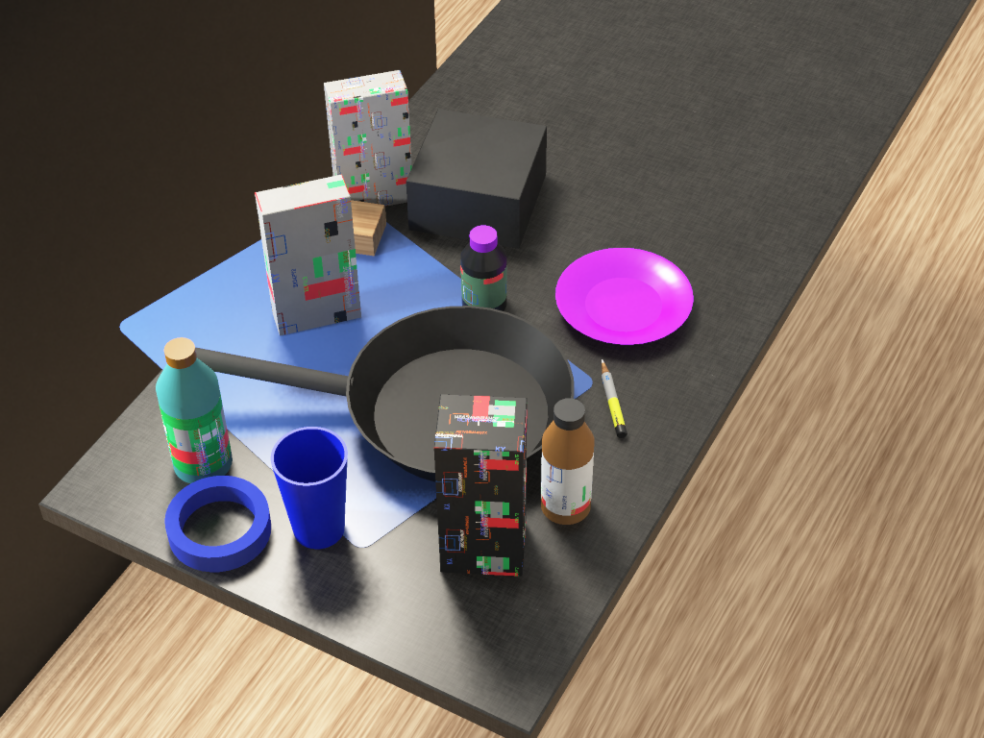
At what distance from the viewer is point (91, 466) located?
1781 mm

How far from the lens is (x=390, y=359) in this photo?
1.86m

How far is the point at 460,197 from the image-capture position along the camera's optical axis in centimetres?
196.5

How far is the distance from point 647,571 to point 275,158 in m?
0.86

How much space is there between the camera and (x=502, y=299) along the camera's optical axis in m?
1.91

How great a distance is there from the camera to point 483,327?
187.5cm

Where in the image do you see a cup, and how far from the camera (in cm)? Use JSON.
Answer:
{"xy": [318, 500], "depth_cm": 163.5}

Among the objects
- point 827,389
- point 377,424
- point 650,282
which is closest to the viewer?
point 377,424

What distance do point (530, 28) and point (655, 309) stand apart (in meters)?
0.56

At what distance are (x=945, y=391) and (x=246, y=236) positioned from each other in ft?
3.97

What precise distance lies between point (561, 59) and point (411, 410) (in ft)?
2.12

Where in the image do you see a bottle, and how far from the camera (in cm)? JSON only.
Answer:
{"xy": [192, 414], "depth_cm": 168.4}

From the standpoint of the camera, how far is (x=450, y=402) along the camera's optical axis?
1582 millimetres

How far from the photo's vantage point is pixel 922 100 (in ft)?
11.31

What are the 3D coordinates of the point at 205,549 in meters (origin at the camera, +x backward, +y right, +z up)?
(-1.677, -0.282, -0.177)

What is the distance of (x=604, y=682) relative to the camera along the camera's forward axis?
99.28 inches

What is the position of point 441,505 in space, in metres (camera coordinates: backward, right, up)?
(-1.606, -0.048, -0.129)

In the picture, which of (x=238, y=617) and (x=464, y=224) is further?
(x=238, y=617)

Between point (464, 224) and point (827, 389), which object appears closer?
point (464, 224)
